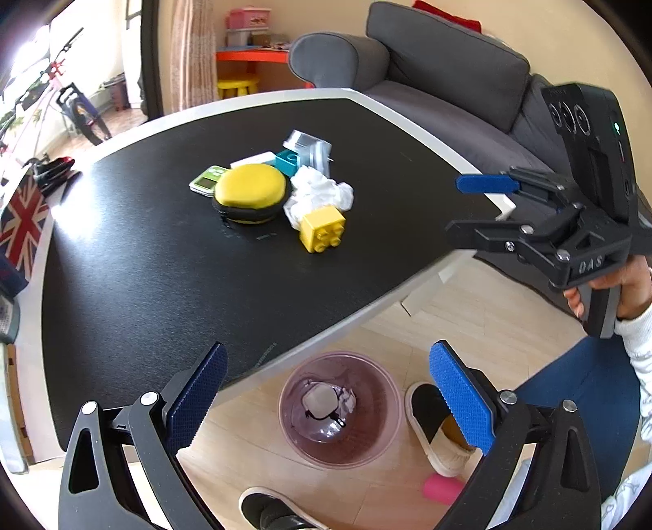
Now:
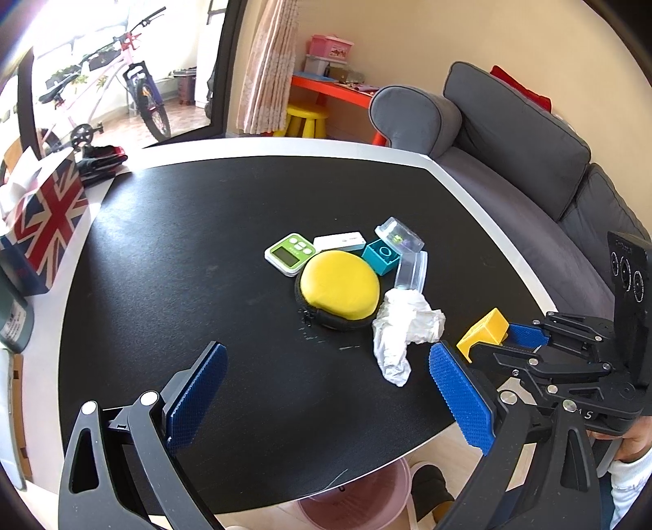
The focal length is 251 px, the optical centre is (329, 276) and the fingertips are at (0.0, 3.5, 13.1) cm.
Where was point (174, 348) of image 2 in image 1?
[124, 276]
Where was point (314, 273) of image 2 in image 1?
[224, 182]
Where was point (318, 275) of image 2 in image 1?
[227, 183]
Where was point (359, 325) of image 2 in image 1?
[270, 212]
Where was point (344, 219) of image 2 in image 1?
[260, 147]
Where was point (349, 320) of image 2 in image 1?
[258, 209]
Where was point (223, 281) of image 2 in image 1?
[158, 215]
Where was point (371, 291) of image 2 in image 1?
[276, 183]
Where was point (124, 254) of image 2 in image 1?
[82, 227]
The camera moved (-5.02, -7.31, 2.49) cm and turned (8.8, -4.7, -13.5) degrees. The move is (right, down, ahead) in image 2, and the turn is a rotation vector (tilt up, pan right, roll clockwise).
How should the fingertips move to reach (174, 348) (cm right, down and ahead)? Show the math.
In image 1: (124, 276)
Lens distortion: too large to triangulate
Estimated depth ≈ 16.6 cm
Right of the camera ≈ -12.3 cm
Down from the camera ≈ 5.7 cm
From the fingertips = (right, down, depth) − fingertips = (-12.3, 5.7, 16.6) − (0.0, 3.5, 13.1) = (-12.3, 2.2, 3.5) cm
If I closed now, would that point be between the fingertips? no
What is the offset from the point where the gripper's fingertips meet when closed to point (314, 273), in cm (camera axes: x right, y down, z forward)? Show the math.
In image 1: (224, 182)
Lens distortion: too large to triangulate
Estimated depth ≈ 20.9 cm
Right of the camera = (x − centre x) × depth ÷ focal length = (314 − 329) × 20.9 ÷ 251 = -1.2 cm
Down from the camera = (y − centre y) × depth ÷ focal length = (273 − 276) × 20.9 ÷ 251 = -0.2 cm
From the fingertips = (right, down, depth) − fingertips = (-1.2, -0.2, 20.9) − (0.0, 3.5, 13.1) = (-1.2, -3.7, 7.8) cm
If I closed now, would that point be between the fingertips? no
